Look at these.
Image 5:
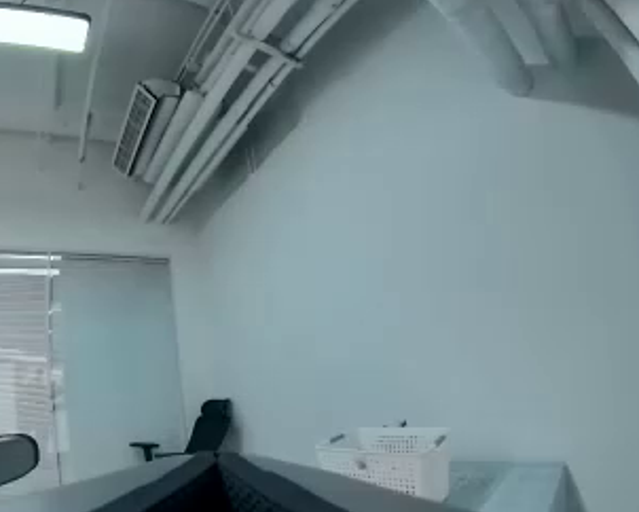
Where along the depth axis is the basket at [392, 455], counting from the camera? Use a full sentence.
The range from the camera to the basket at [392, 455] is 0.79 m.
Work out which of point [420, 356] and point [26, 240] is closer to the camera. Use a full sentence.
Between point [420, 356] and point [26, 240], the one more in the foreground is point [420, 356].
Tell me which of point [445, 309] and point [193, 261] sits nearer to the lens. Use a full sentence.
Weighing point [445, 309] against point [193, 261] for camera distance, the nearer is point [445, 309].
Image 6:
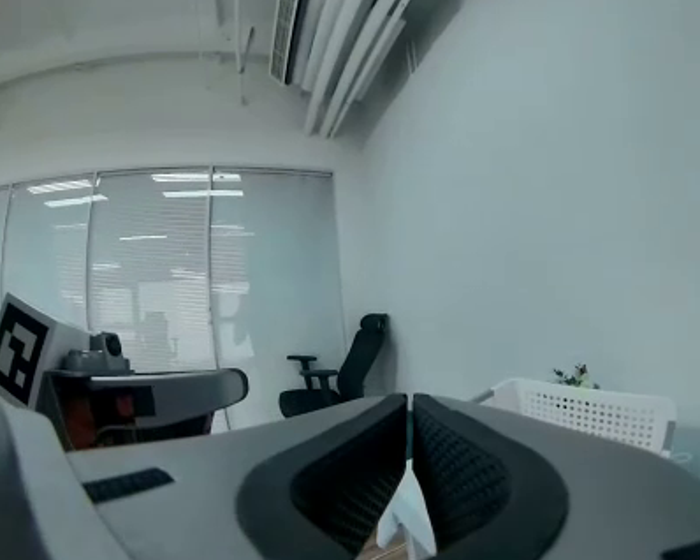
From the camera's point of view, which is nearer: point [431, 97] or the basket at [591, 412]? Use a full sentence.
Between the basket at [591, 412] and point [431, 97], the nearer to the camera turns out to be the basket at [591, 412].
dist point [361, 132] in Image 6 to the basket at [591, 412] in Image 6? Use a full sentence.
The vector from point [361, 132] in Image 6 to the basket at [591, 412] in Image 6 has a length of 2.81 m.
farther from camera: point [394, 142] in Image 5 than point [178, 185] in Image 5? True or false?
false
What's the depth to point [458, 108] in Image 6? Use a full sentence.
The estimated depth of point [458, 108] in Image 6 from the camera is 1.10 m.
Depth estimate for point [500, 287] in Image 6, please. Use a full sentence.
By my estimate, point [500, 287] in Image 6 is 0.96 m from the camera.
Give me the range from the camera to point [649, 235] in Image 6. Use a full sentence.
The picture puts point [649, 235] in Image 6 at a depth of 0.40 m.
